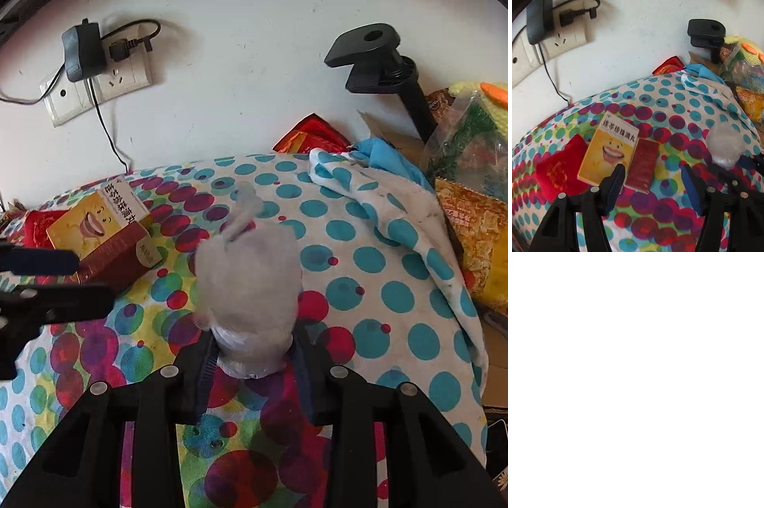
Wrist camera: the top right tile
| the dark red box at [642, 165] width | 3 centimeters |
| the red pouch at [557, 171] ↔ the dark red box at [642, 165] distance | 10 centimeters |
